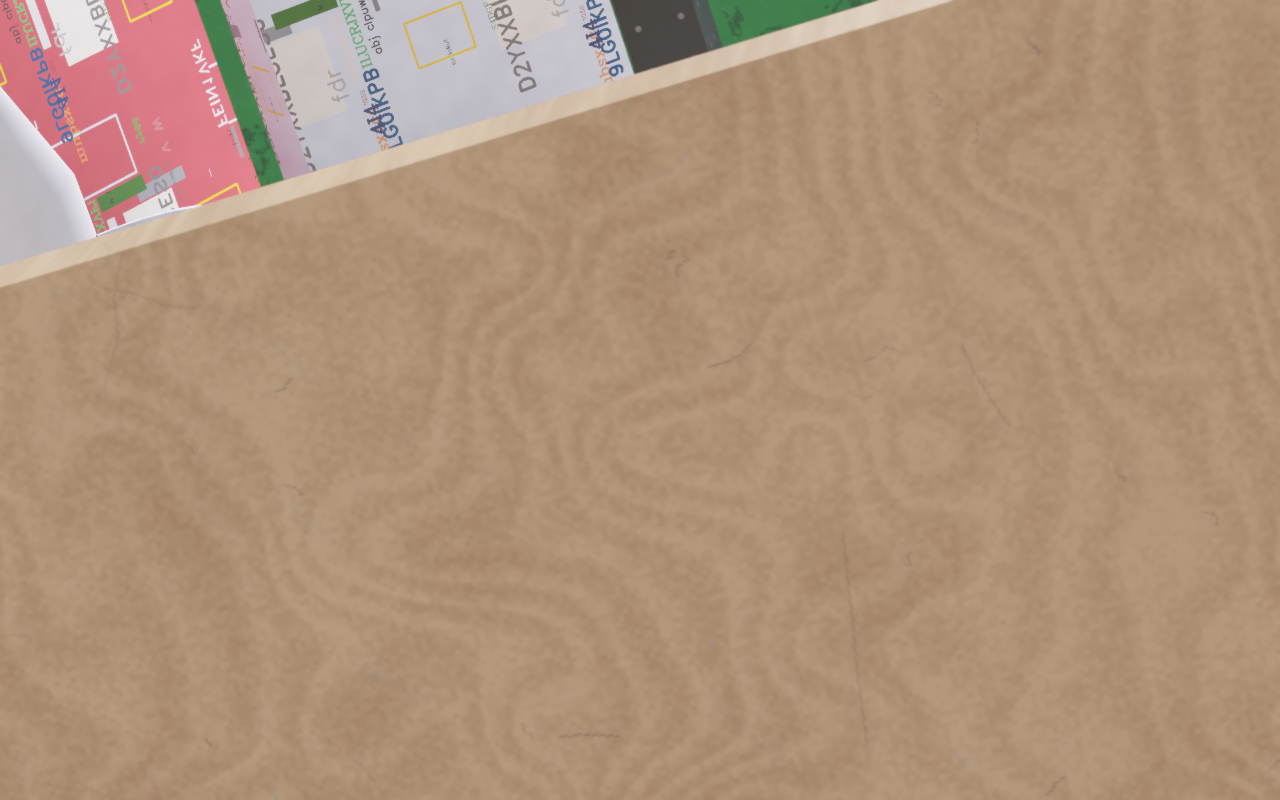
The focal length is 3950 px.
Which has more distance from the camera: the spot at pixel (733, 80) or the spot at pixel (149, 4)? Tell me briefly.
The spot at pixel (149, 4), I'd say.
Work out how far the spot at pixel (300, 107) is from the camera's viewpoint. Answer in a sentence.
That's 1.69 meters.
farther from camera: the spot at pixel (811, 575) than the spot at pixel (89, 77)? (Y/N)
N
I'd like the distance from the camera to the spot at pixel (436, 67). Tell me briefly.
About 1.71 meters from the camera.
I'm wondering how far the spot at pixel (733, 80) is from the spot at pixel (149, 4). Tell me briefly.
Just about 1.19 meters.
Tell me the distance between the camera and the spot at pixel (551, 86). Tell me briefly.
About 1.73 meters.
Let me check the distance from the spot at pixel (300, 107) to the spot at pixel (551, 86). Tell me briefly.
Around 0.11 meters.
